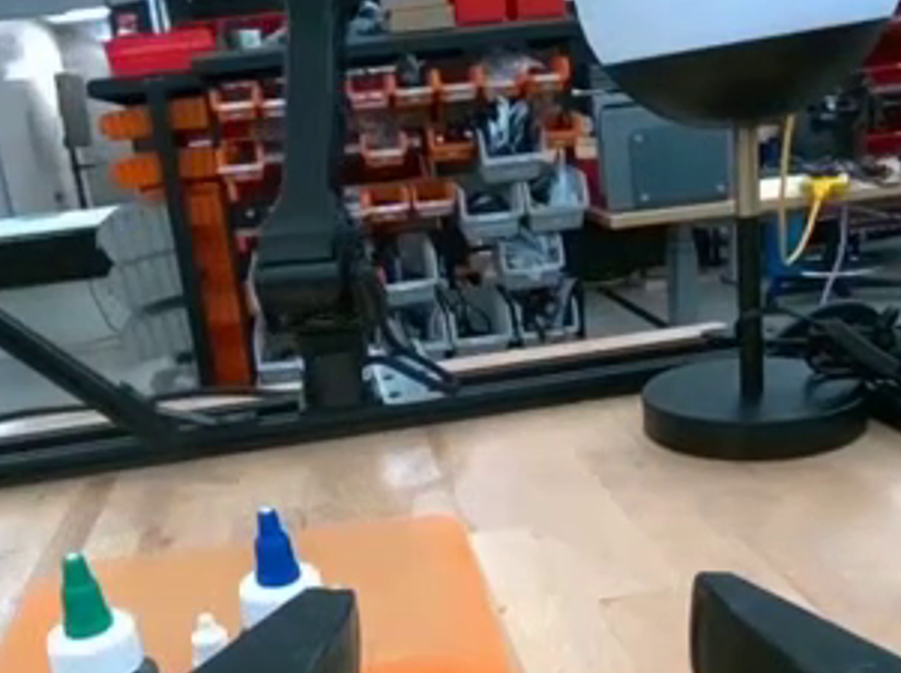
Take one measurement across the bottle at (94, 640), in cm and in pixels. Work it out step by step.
Real size ≈ 3.0 cm
Opposite edges: (51, 660), (136, 623)
Apparent size = √((136 - 51)² + (660 - 623)²) = 93 px
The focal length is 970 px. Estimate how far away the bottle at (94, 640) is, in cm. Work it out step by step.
Depth = focal length · real size / apparent size = 970 · 3.0 / 93 = 31.3 cm
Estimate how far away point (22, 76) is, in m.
4.595
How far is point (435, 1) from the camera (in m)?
2.307
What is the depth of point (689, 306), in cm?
261.0
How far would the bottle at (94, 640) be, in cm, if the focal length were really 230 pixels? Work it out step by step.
Depth = focal length · real size / apparent size = 230 · 3.0 / 93 = 7.4 cm
